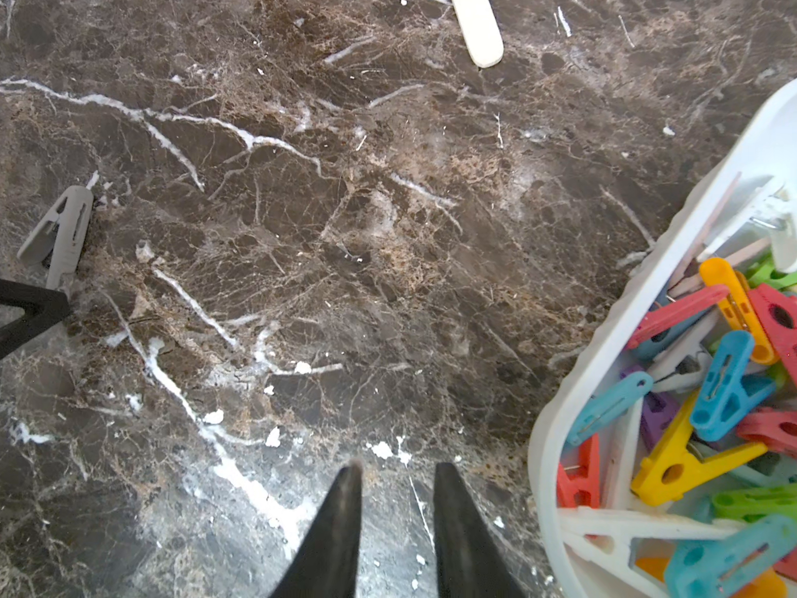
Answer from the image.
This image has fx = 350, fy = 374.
the yellow clothespin @ (x=718, y=272) offset from gripper (L/R)	159 mm to the right
distance from fingertips to the white storage box @ (x=790, y=146)	250 mm
Euclidean distance to the blue clothespin @ (x=732, y=393) from fingertips	159 mm
depth reading for the yellow clothespin @ (x=718, y=272)	171 mm
